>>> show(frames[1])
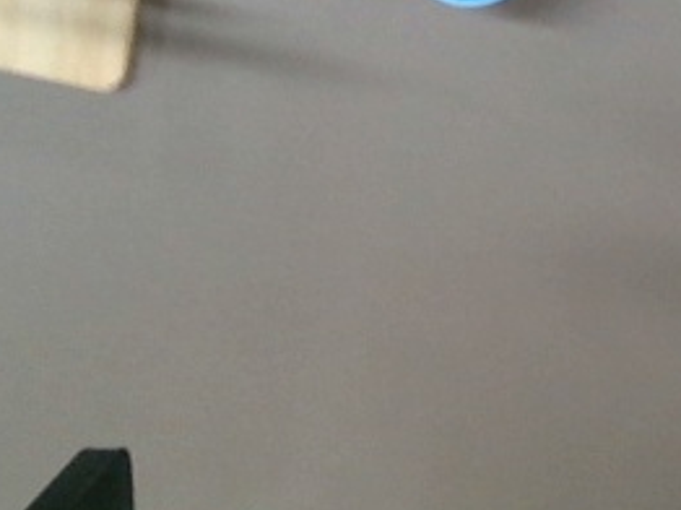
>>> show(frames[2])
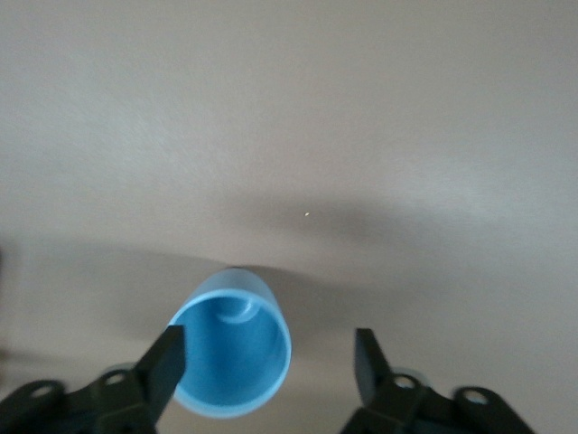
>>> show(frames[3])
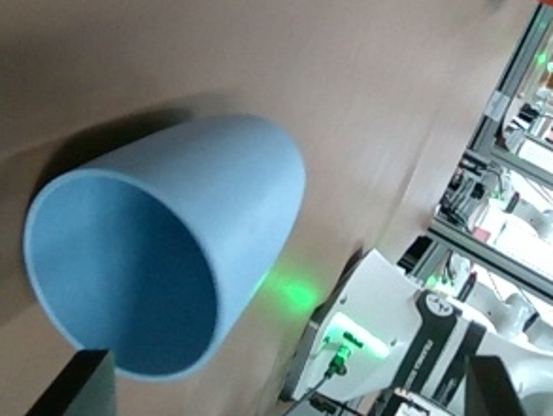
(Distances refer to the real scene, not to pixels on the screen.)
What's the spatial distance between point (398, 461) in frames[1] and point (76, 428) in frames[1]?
About 225 mm
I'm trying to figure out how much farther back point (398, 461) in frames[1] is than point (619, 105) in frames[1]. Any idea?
About 101 mm
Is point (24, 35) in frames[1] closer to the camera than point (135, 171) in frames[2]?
No
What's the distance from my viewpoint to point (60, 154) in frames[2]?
About 285 mm
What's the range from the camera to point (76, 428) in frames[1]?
About 750 mm
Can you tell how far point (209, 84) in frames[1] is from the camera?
About 659 mm
